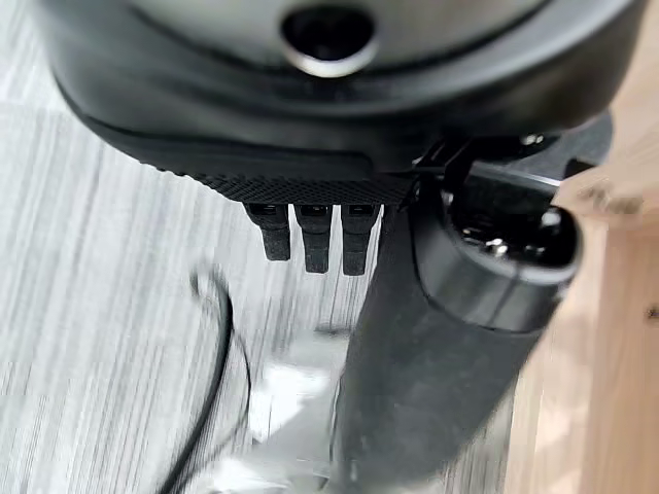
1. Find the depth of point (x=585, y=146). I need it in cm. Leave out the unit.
6.2
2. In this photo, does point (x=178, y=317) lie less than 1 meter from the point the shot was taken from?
yes
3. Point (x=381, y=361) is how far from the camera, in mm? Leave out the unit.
93
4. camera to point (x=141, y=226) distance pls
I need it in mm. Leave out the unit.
543
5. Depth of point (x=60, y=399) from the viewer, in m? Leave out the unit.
0.502
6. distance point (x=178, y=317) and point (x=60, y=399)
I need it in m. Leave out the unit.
0.219
